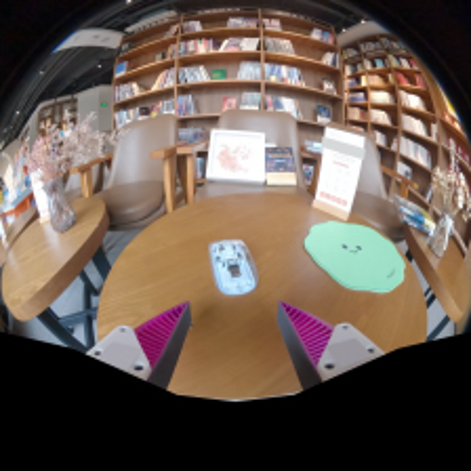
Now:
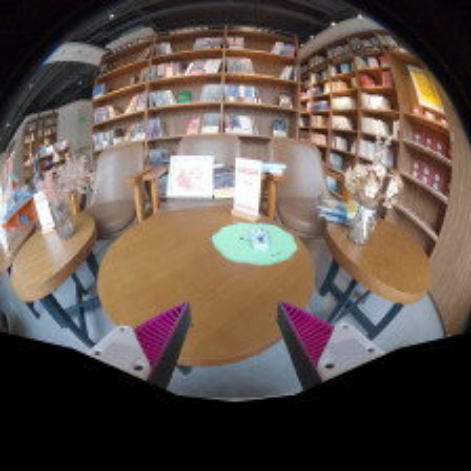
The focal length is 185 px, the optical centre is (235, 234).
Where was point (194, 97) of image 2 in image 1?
[230, 75]
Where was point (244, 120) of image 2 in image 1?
[288, 102]
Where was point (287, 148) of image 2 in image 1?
hidden
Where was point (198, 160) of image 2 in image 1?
[246, 137]
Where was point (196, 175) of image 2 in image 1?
[243, 154]
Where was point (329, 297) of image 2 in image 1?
hidden
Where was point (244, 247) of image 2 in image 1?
[354, 261]
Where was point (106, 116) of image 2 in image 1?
[129, 93]
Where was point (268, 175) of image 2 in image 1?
hidden
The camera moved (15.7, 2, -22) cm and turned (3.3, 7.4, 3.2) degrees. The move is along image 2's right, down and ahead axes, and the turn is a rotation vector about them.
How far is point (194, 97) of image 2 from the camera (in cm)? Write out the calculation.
Match in image 1: (230, 75)
Lens distortion: too large to triangulate
Estimated depth ≈ 176.3 cm
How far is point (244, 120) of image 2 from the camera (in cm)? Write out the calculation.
Match in image 1: (288, 102)
Lens distortion: too large to triangulate
Estimated depth ≈ 177.8 cm
